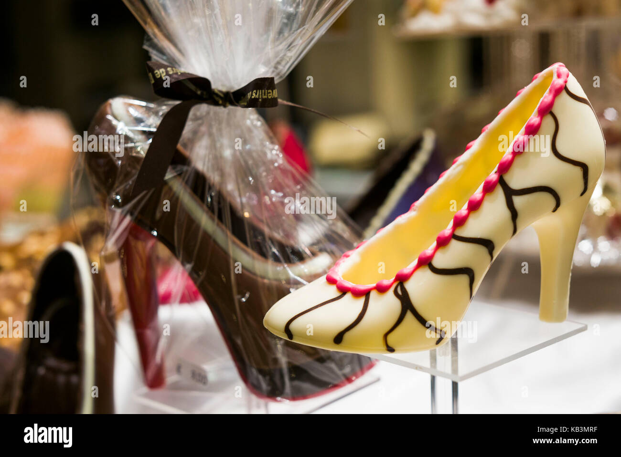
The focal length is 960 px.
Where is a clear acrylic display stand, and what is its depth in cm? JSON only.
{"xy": [214, 374], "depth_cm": 48.0}
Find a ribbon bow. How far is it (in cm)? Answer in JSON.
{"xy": [180, 112], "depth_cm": 43.8}
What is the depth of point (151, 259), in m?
0.485
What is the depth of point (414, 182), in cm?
59.1
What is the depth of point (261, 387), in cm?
44.9
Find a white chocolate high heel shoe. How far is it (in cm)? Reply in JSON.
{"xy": [467, 237], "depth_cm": 39.5}
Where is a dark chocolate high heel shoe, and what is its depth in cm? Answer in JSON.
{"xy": [221, 256], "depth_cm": 45.1}
